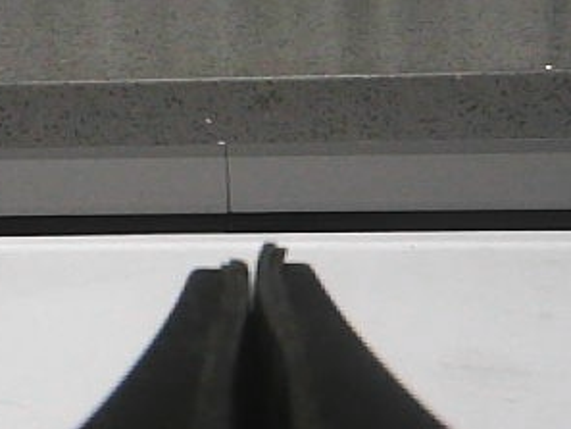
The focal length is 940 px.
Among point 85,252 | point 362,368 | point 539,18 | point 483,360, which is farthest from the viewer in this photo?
point 539,18

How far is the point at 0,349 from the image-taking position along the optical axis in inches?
18.24

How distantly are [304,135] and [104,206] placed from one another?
131 mm

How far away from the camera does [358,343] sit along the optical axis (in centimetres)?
10.1

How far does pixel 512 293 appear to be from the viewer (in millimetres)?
490

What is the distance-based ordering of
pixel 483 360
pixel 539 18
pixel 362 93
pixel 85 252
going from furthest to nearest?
pixel 539 18 > pixel 85 252 > pixel 362 93 > pixel 483 360

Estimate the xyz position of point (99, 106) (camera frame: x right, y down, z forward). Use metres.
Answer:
(-0.104, -0.060, 0.517)

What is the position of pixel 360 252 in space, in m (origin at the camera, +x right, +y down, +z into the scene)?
(0.042, 0.021, 0.533)

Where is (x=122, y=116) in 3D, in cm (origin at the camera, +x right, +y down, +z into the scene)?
(-9.1, -5.4, 52.0)

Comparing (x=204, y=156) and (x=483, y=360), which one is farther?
(x=204, y=156)

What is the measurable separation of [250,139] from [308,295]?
0.413 m

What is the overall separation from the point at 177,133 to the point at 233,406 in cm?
43.7

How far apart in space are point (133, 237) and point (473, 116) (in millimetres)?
207

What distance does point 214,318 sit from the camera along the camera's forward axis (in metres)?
0.109

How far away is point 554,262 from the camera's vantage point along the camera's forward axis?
517 millimetres

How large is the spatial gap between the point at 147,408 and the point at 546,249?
1.535 ft

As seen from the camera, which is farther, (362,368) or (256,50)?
(256,50)

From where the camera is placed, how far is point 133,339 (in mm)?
467

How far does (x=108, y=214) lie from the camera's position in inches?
22.25

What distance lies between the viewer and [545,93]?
1.643ft

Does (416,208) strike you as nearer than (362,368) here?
No

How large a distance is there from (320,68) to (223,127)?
0.206 feet

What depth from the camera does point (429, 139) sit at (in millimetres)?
518
